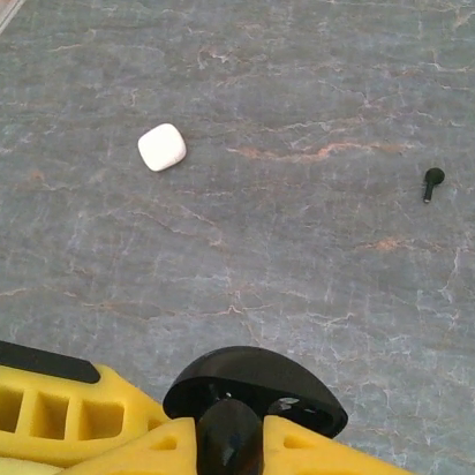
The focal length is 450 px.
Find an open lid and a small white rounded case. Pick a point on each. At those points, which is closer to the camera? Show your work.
Open lid: pixel (256, 386), depth ≈ 10.8 cm
Small white rounded case: pixel (160, 145), depth ≈ 45.9 cm
Compare the depths: 10.8 < 45.9
Closer: open lid
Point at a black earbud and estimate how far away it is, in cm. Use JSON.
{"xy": [230, 453], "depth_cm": 8.2}
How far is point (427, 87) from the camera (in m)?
0.448
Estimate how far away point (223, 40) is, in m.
0.508
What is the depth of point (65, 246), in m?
0.469
